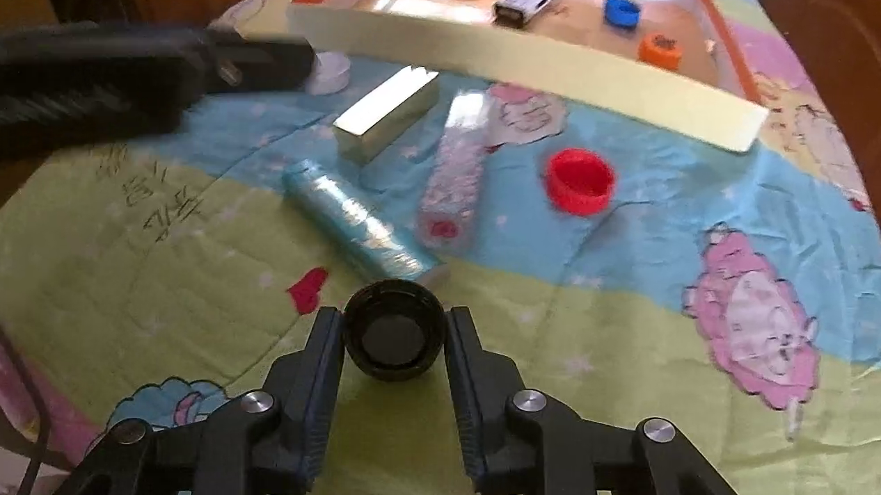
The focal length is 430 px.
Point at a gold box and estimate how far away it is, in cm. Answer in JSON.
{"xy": [388, 112], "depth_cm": 19.4}
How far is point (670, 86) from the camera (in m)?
0.183
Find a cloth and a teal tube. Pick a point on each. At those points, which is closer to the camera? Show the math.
Cloth: at (614, 359), depth: about 12.5 cm
Teal tube: at (357, 220), depth: about 16.0 cm
Depths: 12.5 < 16.0
Closer to the camera: cloth
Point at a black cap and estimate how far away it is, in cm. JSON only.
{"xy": [395, 336], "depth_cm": 12.0}
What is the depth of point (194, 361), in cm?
13.5
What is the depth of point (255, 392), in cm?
7.9
